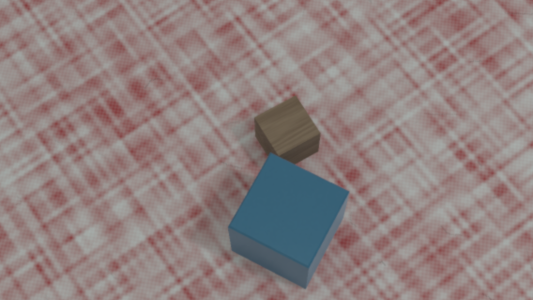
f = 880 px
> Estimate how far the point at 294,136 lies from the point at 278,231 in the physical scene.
1.9 inches
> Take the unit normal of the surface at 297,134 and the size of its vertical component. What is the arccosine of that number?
0 degrees
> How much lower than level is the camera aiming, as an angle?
68 degrees
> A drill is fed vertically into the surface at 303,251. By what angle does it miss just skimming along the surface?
90 degrees
